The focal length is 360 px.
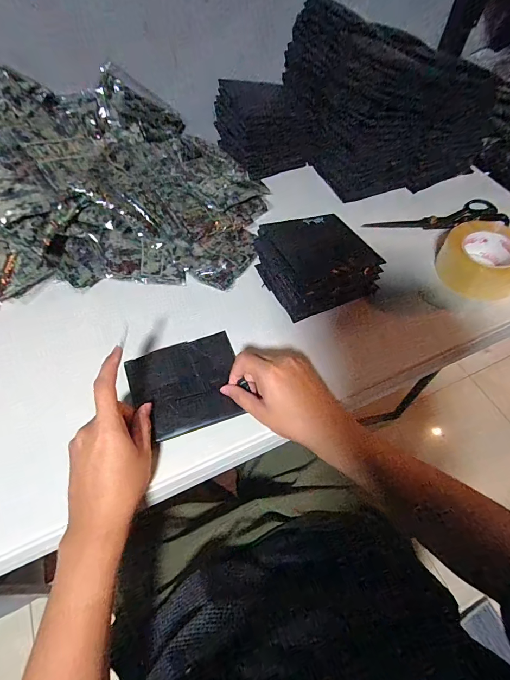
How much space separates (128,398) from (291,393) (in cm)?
20.7

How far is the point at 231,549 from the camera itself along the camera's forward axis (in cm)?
44.6

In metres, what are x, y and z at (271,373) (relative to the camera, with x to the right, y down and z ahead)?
(0.018, 0.037, 0.395)

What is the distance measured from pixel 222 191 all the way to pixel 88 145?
0.22 m

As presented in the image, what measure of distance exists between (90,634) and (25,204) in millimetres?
503

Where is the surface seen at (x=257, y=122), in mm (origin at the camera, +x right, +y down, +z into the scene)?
(6, -402, 659)

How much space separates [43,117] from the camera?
0.55 metres

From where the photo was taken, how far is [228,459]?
418 mm

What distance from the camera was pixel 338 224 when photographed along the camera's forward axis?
0.53 meters

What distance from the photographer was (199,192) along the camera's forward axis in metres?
0.59

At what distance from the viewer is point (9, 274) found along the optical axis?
1.730 feet

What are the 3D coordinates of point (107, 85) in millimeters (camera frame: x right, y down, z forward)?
(-243, -420, 590)

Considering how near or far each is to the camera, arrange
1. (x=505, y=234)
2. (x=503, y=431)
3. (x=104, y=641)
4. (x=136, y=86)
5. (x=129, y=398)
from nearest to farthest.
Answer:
(x=104, y=641) → (x=129, y=398) → (x=505, y=234) → (x=136, y=86) → (x=503, y=431)

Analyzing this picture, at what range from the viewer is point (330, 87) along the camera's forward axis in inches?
23.70

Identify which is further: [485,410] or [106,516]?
[485,410]

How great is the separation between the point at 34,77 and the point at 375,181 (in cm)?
57.5

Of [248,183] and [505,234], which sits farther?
[248,183]

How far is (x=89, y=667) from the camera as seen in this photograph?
0.29 metres

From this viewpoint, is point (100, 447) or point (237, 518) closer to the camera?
point (100, 447)

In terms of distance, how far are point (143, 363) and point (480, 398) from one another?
124.6 centimetres

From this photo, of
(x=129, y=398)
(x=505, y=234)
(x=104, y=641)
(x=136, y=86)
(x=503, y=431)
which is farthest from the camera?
(x=503, y=431)

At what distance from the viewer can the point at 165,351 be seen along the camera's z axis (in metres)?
0.48

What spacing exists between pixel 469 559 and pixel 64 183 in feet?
2.25
